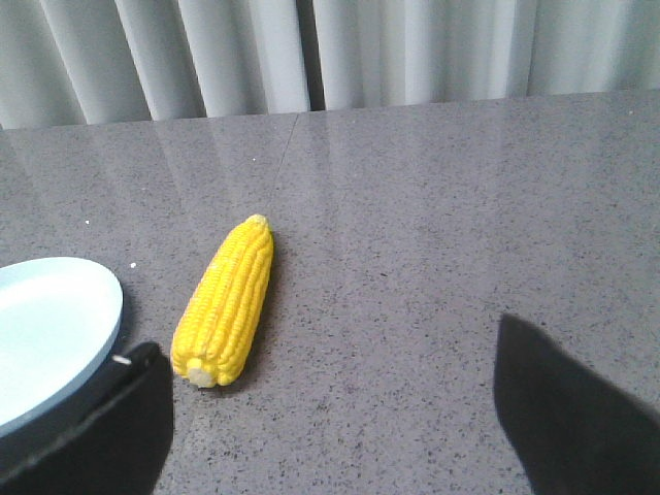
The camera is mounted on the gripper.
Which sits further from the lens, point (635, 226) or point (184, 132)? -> Point (184, 132)
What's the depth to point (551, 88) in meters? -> 0.695 m
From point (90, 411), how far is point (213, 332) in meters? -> 0.250 m
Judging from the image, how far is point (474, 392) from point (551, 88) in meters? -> 0.521 m
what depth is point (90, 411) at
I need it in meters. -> 0.084 m
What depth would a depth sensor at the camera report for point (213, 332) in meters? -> 0.329 m
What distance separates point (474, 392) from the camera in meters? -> 0.325 m
